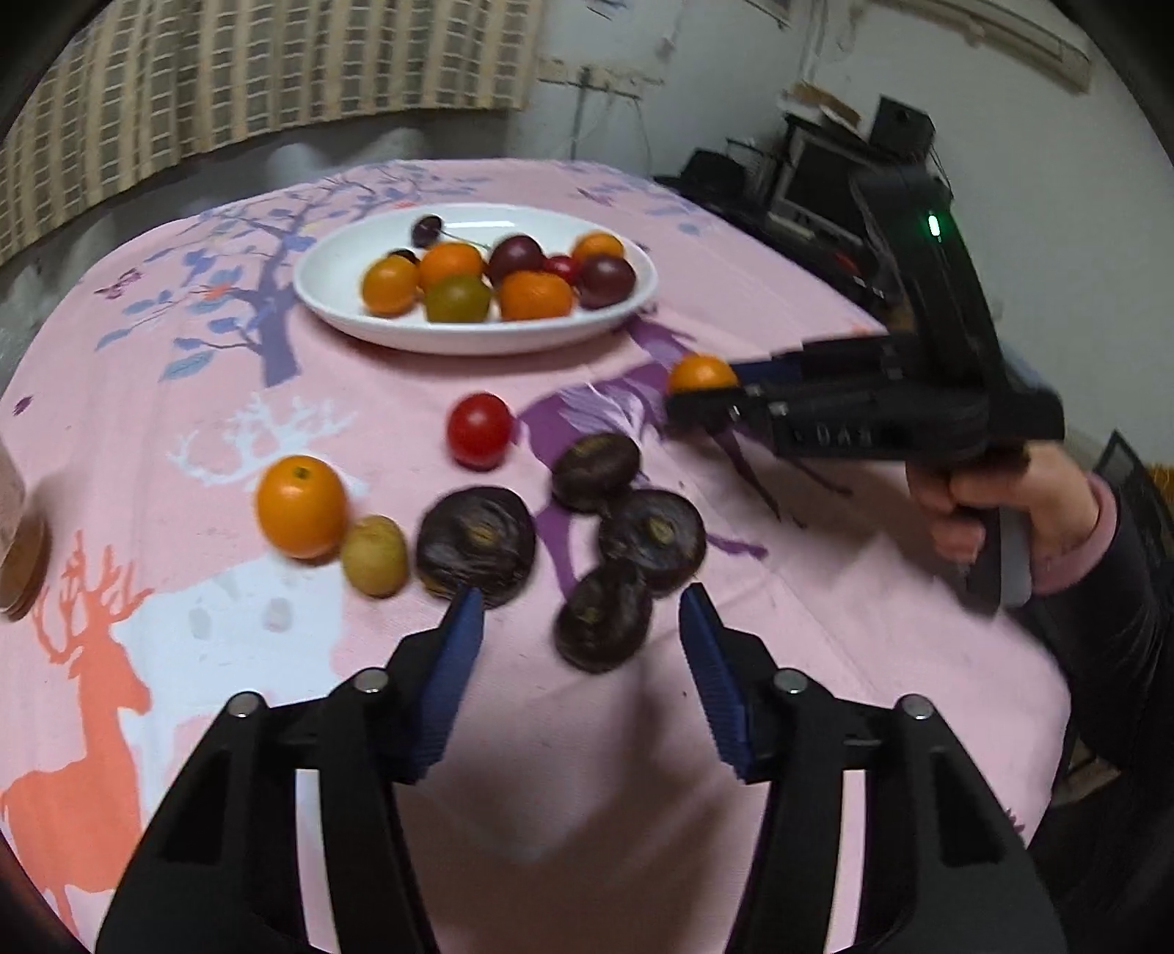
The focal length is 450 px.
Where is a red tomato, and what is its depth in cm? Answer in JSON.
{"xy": [478, 422], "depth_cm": 18.0}
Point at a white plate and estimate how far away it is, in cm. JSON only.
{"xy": [328, 276], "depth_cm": 26.0}
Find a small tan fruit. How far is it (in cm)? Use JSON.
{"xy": [373, 548], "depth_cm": 13.6}
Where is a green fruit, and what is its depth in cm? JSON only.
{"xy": [458, 299], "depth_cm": 21.9}
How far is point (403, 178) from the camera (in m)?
0.462
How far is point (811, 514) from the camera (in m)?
0.210
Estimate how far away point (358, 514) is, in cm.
16.6
